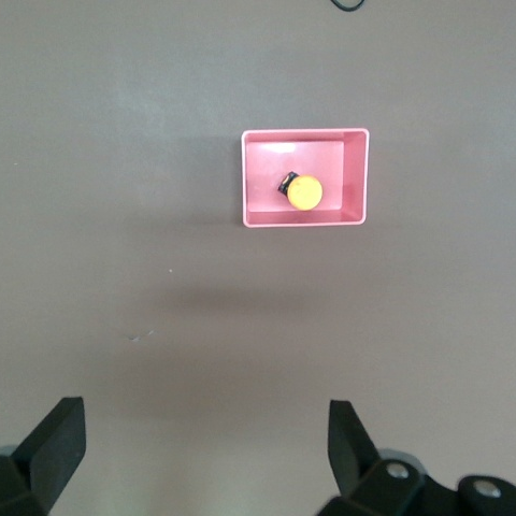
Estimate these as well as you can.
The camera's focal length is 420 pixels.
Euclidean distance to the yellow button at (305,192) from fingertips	342 mm
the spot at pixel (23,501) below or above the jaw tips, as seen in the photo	below
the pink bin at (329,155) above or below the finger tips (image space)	above
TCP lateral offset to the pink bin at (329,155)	133 mm right
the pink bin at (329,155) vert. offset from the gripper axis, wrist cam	150 mm up
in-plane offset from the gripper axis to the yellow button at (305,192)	90 mm right and 99 mm up
